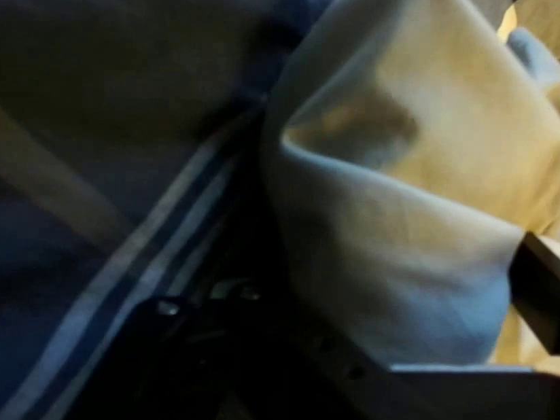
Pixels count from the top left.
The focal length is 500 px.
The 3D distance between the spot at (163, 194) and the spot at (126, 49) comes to 3.3cm.
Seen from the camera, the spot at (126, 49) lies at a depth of 9.9cm.
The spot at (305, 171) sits 10.8cm from the camera.
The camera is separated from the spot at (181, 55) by 10.8cm.
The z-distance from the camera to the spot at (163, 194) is 11.6cm.
